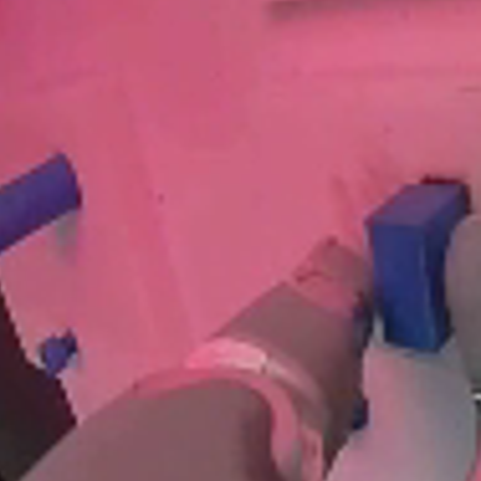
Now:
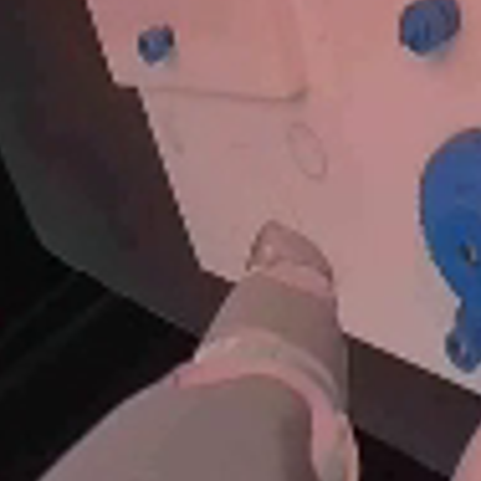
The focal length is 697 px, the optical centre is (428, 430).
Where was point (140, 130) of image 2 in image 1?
[59, 408]
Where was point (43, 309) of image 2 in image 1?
out of view
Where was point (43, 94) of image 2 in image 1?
out of view
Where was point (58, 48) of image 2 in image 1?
out of view
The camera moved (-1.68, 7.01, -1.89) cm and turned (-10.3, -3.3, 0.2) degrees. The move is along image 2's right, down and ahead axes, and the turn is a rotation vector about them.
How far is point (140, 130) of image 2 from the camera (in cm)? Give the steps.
Same point in image 1: (59, 408)
Lens distortion: too large to triangulate
Estimated depth ≈ 38.5 cm
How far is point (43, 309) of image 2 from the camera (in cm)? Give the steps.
Same point in image 1: out of view, so can't triangulate
Estimated depth ≈ 116.1 cm
